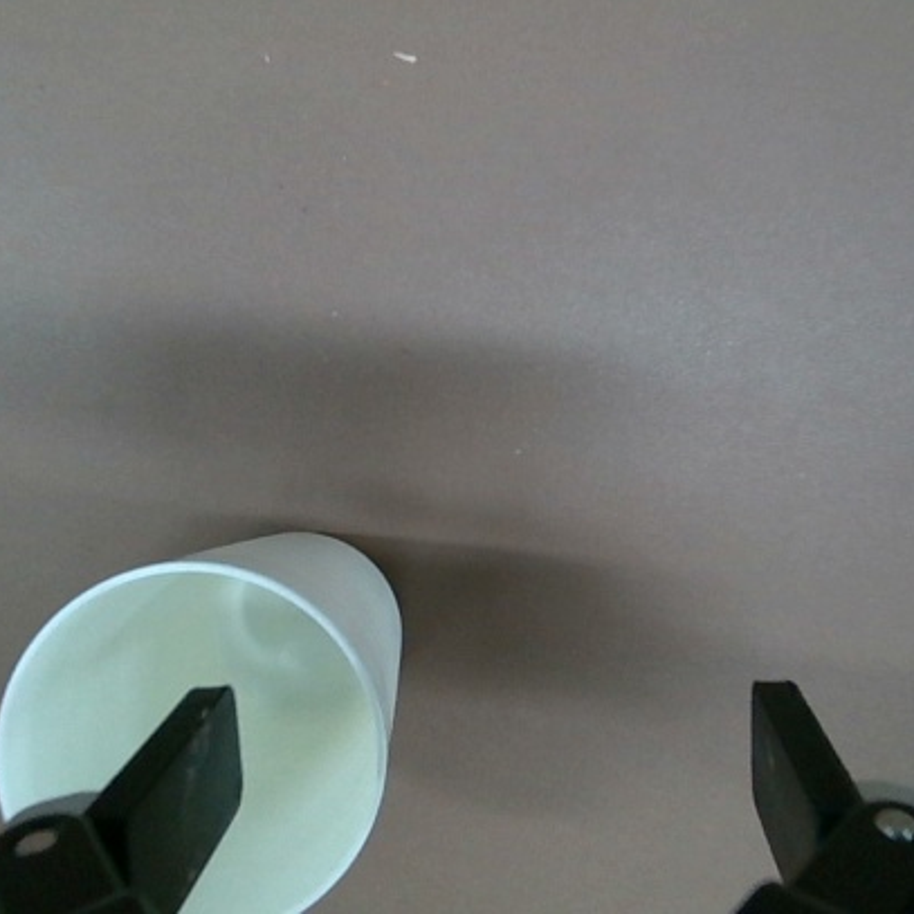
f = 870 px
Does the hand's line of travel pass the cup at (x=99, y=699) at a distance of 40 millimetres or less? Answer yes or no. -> no
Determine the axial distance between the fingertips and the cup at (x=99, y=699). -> 3.1 centimetres
